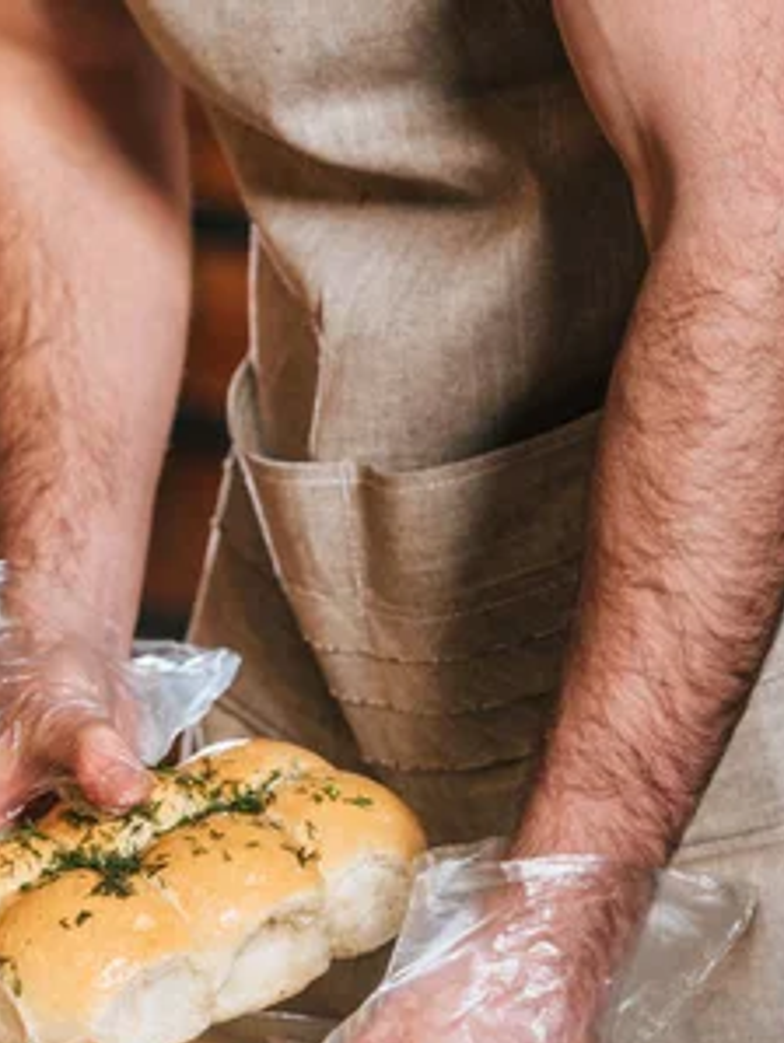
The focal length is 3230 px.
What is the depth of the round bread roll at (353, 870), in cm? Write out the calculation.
Edges: (313, 773), (388, 944)
Physical size ≈ 11.6 cm
Apparent size = √((388 − 313)² + (944 − 773)²) = 187 px
Distance from the camera = focal length × physical size / apparent size = 3230 × 11.6 / 187 = 200.4 cm
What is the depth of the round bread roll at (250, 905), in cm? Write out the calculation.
Edges: (207, 814), (285, 1000)
Physical size ≈ 12.1 cm
Apparent size = √((285 − 207)² + (1000 − 814)²) = 202 px
Distance from the camera = focal length × physical size / apparent size = 3230 × 12.1 / 202 = 193.5 cm
